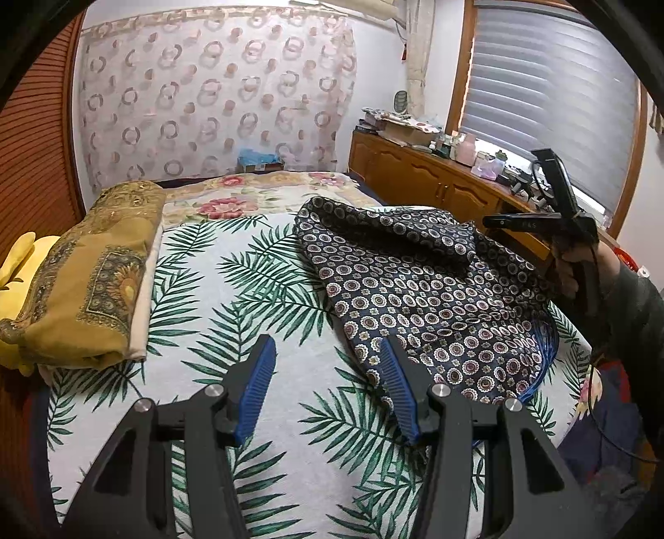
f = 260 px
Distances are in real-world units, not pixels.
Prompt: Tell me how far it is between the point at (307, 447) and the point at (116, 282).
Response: 8.2 inches

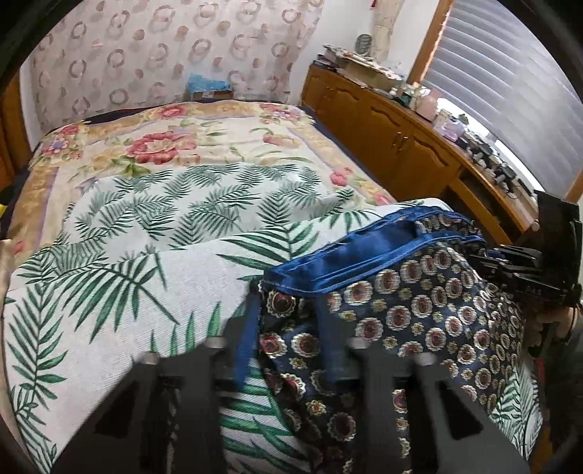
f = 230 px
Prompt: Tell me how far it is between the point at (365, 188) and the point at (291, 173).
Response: 10.9 inches

